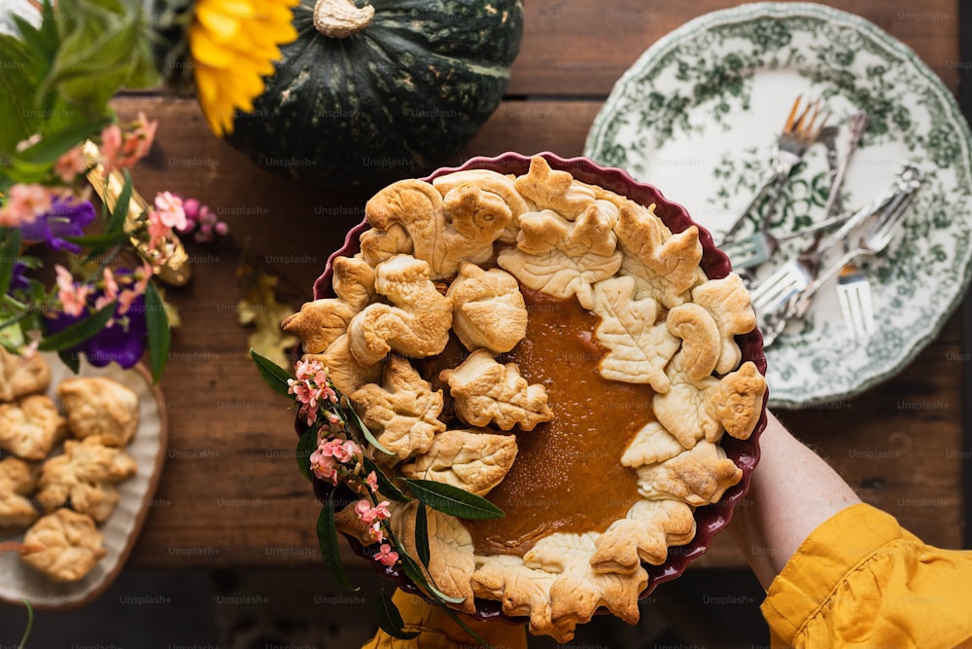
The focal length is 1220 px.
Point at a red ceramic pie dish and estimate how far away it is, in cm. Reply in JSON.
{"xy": [711, 266], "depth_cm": 71.5}
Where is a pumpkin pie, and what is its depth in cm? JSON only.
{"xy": [541, 382], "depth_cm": 71.2}
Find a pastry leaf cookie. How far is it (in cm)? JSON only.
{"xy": [565, 252], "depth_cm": 70.6}
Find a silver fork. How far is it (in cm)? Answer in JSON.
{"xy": [806, 266], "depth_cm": 88.4}
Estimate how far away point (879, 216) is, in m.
0.888
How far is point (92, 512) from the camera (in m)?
0.872
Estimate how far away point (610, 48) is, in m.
0.905
